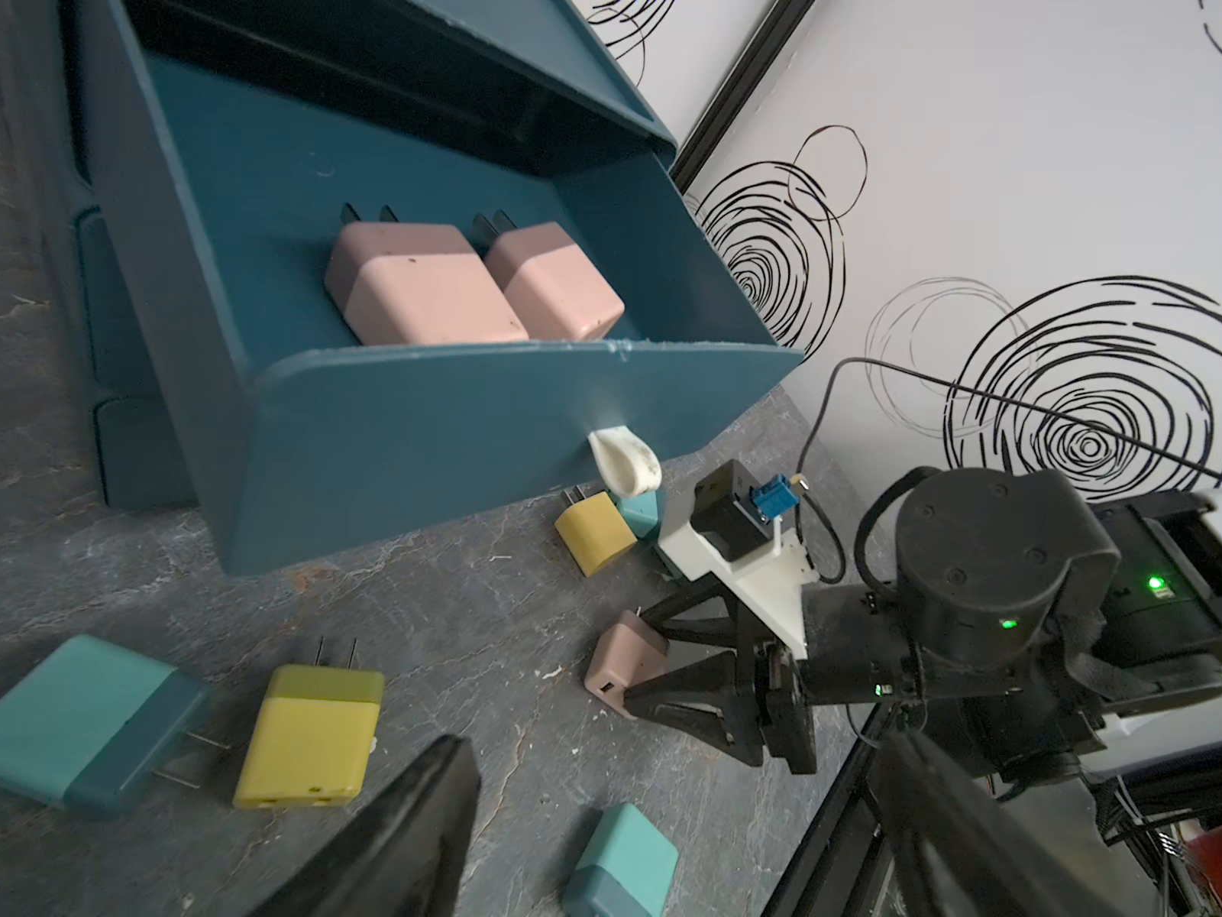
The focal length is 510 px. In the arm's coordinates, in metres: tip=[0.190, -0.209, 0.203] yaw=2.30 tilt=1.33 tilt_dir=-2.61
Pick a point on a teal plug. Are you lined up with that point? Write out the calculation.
Teal plug: pixel (68, 727)
Where the gripper would land if lowered vertically: (378, 897)
Offset right in the image ≈ -0.114 m
Offset up in the image ≈ 0.030 m
Image right, in the arm's axes = (cos(yaw), sin(yaw)) = (cos(2.30), sin(2.30)) = (-0.666, 0.746)
Image up, in the arm's axes = (-sin(yaw), cos(yaw)) = (-0.746, -0.666)
Move = offset right * image right + offset up * image up = -0.114 * (-0.666, 0.746) + 0.030 * (-0.746, -0.666) = (0.054, -0.105) m
Goal = tip + move = (0.190, -0.209) + (0.054, -0.105) = (0.244, -0.314) m
Length of the move = sqrt(0.054^2 + (-0.105)^2) = 0.118 m
Lined up (within 0.02 m)? 0.118 >= 0.02, so no
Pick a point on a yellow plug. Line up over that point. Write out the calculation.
Yellow plug: pixel (308, 736)
Where the gripper would land if lowered vertically: (378, 897)
Offset right in the image ≈ -0.049 m
Offset up in the image ≈ 0.040 m
Image right, in the arm's axes = (cos(yaw), sin(yaw)) = (cos(2.30), sin(2.30)) = (-0.666, 0.746)
Image up, in the arm's axes = (-sin(yaw), cos(yaw)) = (-0.746, -0.666)
Move = offset right * image right + offset up * image up = -0.049 * (-0.666, 0.746) + 0.040 * (-0.746, -0.666) = (0.003, -0.063) m
Goal = tip + move = (0.190, -0.209) + (0.003, -0.063) = (0.193, -0.272) m
Length of the move = sqrt(0.003^2 + (-0.063)^2) = 0.063 m
Lined up before moving (within 0.02 m)? 0.063 >= 0.02, so no
